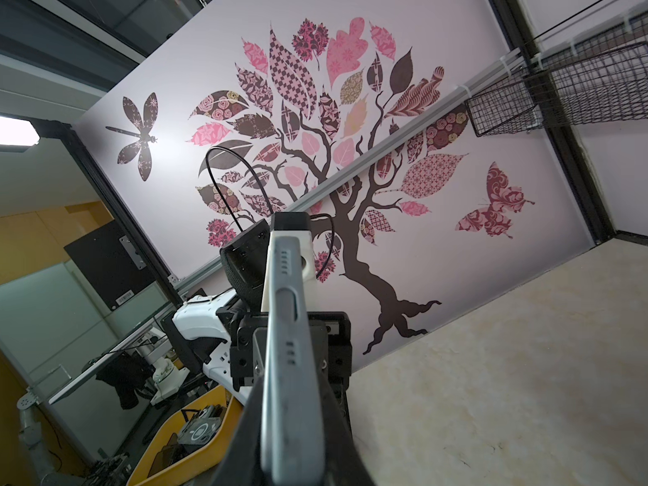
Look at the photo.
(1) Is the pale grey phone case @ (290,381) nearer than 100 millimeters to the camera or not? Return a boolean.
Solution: true
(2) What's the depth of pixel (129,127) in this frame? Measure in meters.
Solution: 0.67 meters
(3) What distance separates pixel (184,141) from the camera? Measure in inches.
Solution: 27 inches
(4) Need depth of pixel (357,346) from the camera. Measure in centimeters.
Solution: 85 centimeters
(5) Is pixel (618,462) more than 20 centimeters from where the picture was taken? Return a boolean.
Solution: true
